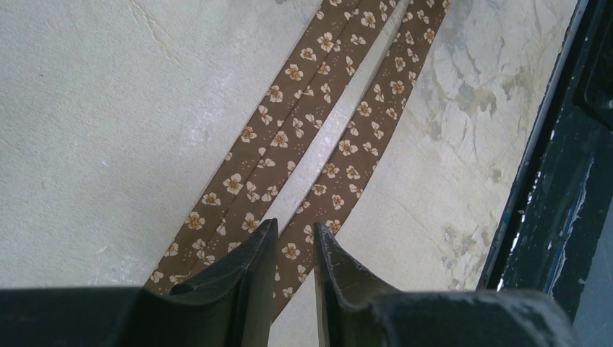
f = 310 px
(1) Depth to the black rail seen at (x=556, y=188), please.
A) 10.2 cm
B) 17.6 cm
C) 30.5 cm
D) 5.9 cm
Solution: C
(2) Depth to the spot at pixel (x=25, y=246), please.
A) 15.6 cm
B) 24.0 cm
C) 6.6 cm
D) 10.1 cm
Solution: A
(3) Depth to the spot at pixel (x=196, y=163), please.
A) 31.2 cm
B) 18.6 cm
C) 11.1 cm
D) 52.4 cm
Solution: B
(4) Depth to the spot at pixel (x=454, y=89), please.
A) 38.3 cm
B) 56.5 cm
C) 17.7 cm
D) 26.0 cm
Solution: D
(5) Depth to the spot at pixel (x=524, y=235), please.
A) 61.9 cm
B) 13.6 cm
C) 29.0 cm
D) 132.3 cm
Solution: C
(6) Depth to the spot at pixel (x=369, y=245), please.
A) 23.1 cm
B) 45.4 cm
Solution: A
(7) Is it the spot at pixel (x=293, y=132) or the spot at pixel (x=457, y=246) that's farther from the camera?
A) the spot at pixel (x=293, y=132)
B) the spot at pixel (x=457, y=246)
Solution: B
